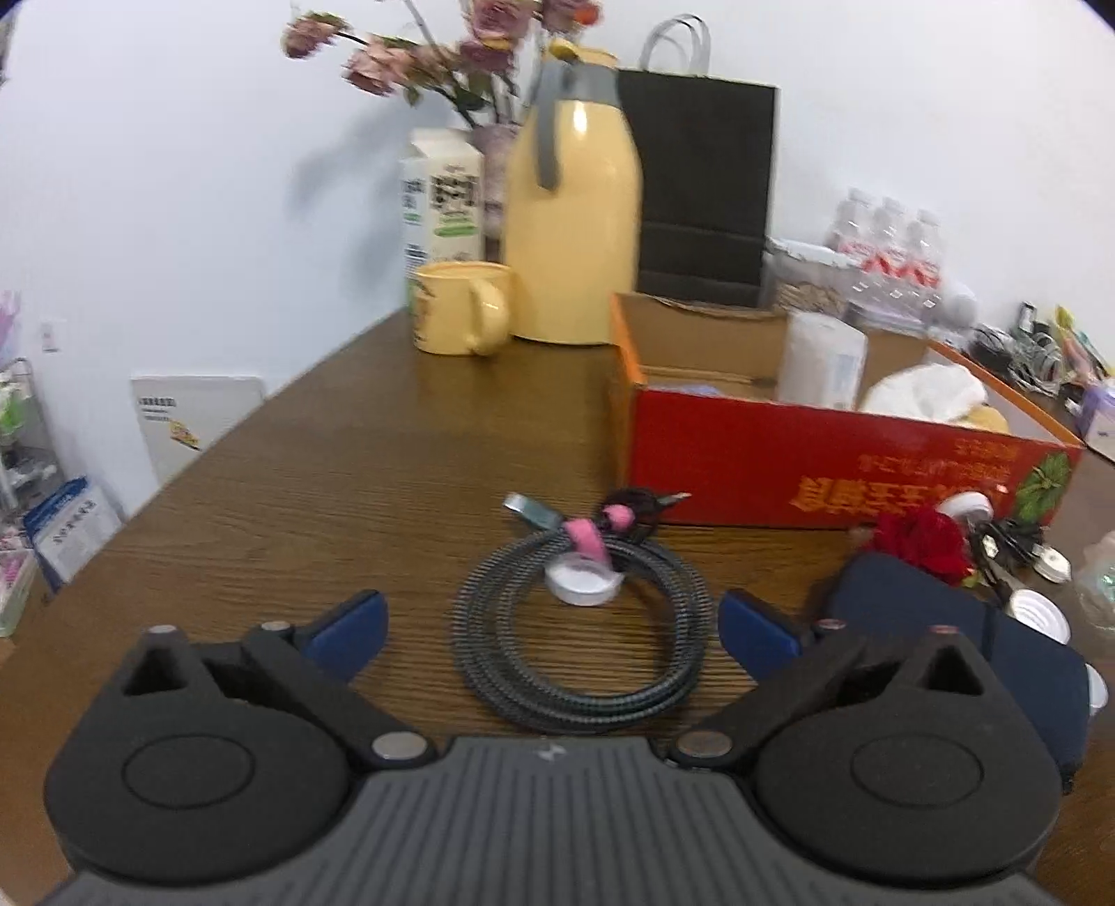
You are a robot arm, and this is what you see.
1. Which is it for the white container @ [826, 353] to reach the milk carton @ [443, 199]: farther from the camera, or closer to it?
farther
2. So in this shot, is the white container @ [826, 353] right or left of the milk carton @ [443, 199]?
right
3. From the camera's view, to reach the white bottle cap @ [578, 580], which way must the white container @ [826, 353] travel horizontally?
left
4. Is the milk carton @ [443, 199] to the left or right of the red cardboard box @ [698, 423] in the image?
left
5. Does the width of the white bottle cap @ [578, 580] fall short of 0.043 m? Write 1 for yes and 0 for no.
1
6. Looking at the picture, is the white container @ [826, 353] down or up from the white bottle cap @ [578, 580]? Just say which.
up
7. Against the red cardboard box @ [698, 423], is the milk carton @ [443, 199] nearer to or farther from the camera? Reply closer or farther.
farther
